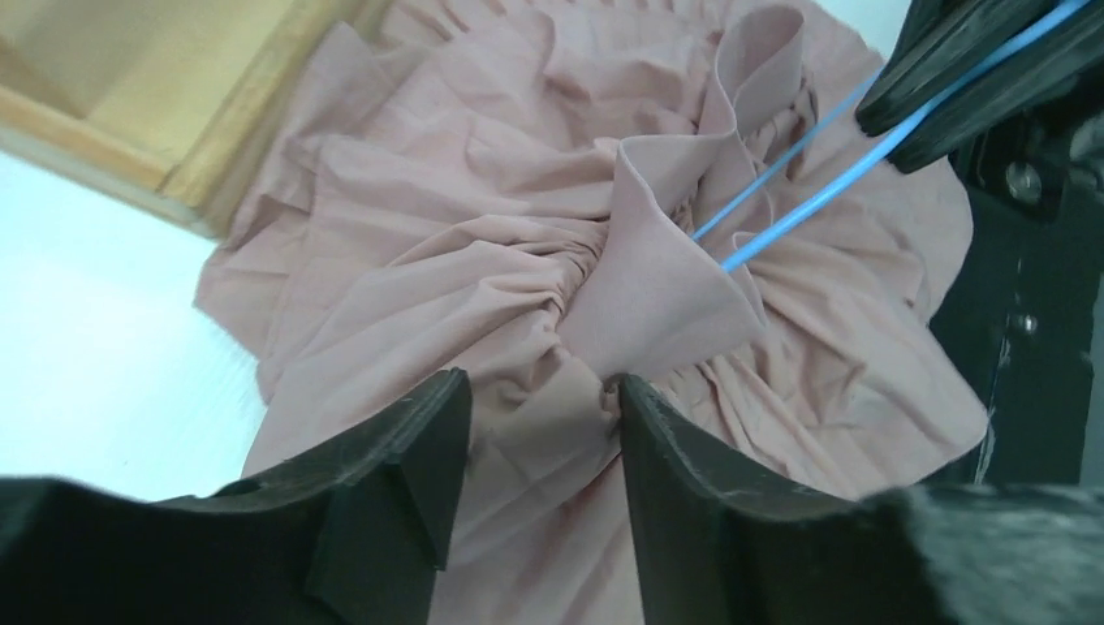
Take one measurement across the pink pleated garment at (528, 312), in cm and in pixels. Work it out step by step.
True size ≈ 35.5 cm
Endpoints: (208, 312), (932, 312)
Apparent size = 932 - 208 = 724 px
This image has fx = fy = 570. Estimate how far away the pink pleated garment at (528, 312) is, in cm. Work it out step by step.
Distance = focal length × true size / apparent size = 570 × 35.5 / 724 = 27.9 cm
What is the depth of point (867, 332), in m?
0.261
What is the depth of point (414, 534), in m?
0.098
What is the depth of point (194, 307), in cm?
27.3
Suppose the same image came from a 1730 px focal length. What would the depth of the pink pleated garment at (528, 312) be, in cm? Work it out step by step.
Distance = focal length × true size / apparent size = 1730 × 35.5 / 724 = 84.8 cm
